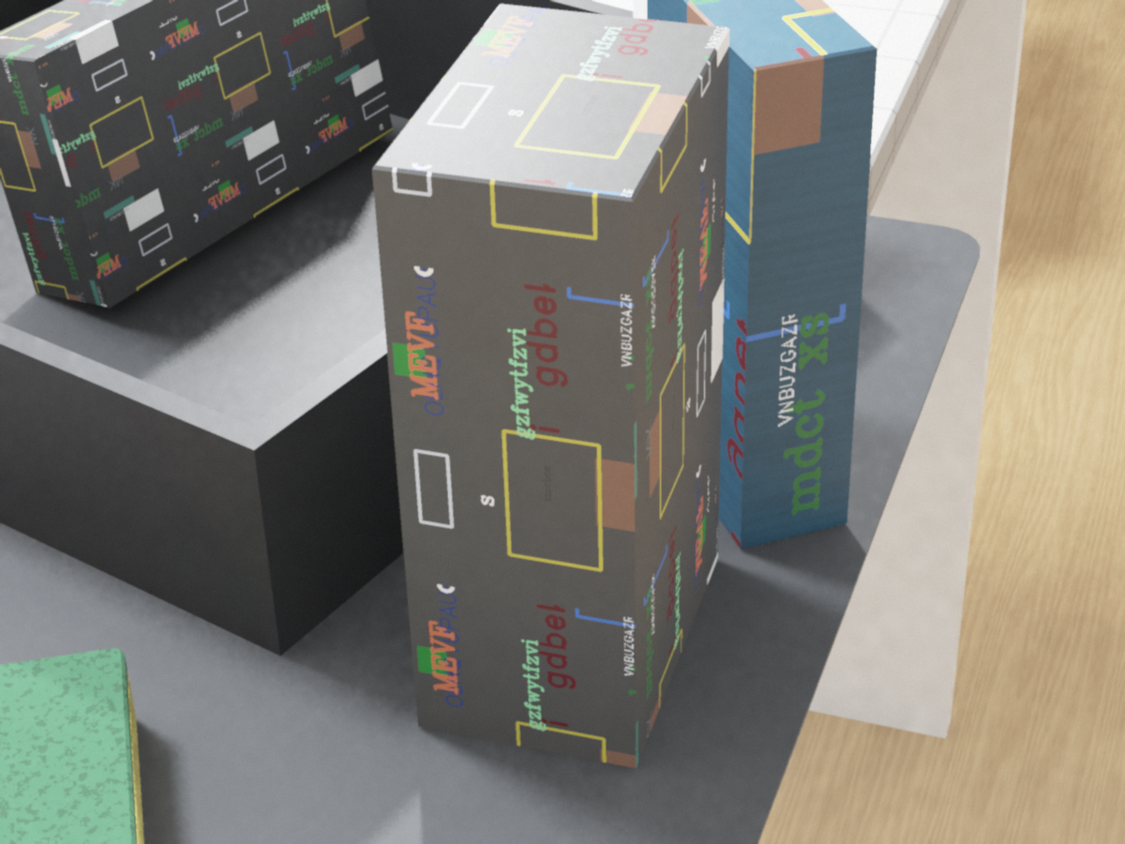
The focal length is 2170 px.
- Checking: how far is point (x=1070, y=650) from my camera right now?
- 1636 mm.
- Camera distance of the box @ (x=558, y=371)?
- 530 mm.
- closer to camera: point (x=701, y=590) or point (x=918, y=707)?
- Point (x=701, y=590).
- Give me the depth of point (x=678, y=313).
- 563 mm.
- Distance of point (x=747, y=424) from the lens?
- 651 mm.
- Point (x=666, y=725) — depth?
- 614 mm.
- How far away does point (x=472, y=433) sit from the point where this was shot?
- 549 mm.
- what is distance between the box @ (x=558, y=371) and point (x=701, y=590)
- 147 mm.
